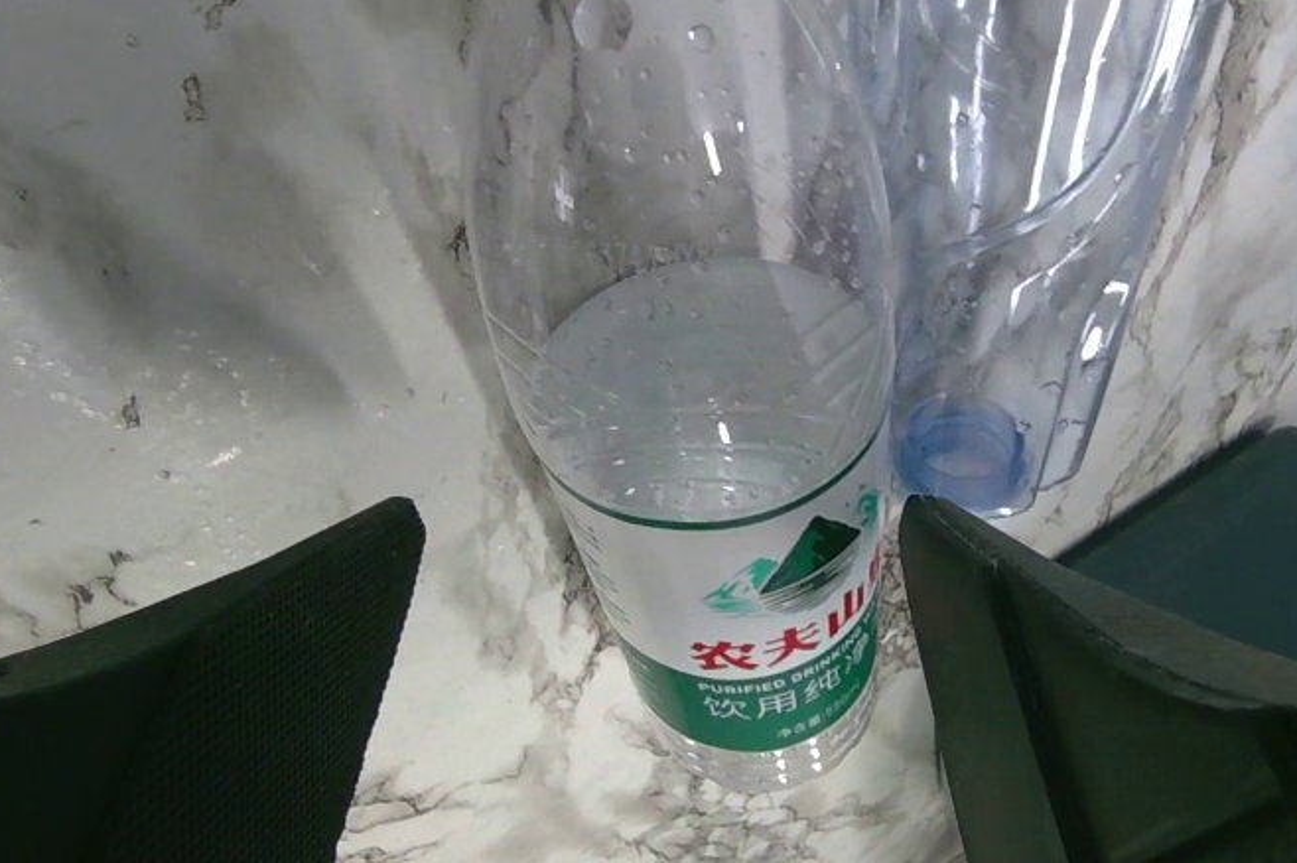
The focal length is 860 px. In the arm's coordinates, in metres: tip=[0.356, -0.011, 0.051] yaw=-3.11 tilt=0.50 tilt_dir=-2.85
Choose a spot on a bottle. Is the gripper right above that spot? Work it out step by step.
Bottle: at (679, 227)
Where the gripper would land: (654, 507)
Offset right in the image ≈ 0.027 m
Offset up in the image ≈ 0.025 m
Image right, in the arm's axes = (cos(yaw), sin(yaw)) = (cos(-3.11), sin(-3.11)) = (-1.000, -0.032)
Image up, in the arm's axes = (-sin(yaw), cos(yaw)) = (0.032, -1.000)
Move = offset right × image right + offset up × image up = 0.027 × (-1.000, -0.032) + 0.025 × (0.032, -1.000) = (-0.026, -0.026) m
Goal = tip + move = (0.356, -0.011) + (-0.026, -0.026) = (0.330, -0.037) m
Length of the move = √((-0.026)² + (-0.026)²) = 0.037 m
Lined up (within 0.02 m)? 0.037 ≥ 0.02, so no
